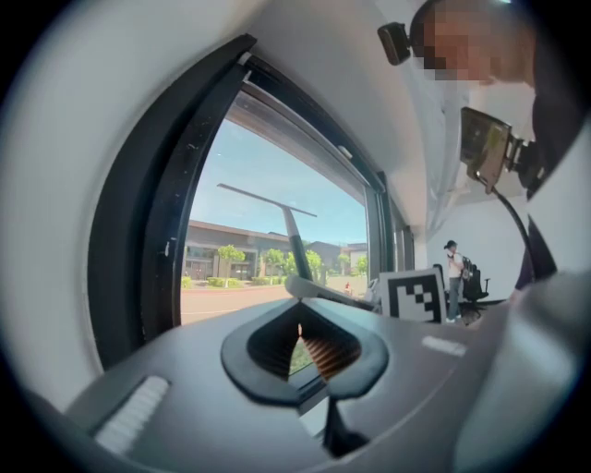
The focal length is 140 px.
I'm trying to figure out if pixel (x=337, y=130) or pixel (x=363, y=187) is closer to the camera. Which? Answer: pixel (x=337, y=130)
How far is pixel (x=379, y=194) to pixel (x=386, y=236) (centimetres)? Digits only. Answer: 23.6
Which has the lower depth value, pixel (x=379, y=194) or pixel (x=325, y=118)? Answer: pixel (x=325, y=118)
What's the front-to-back distance from pixel (x=400, y=121) to pixel (x=386, y=236), relative to the camera (centimetres)? Digits only. Answer: 26.3
Find the depth of pixel (x=375, y=200). Use centimetres. Digits only. Answer: 68.5
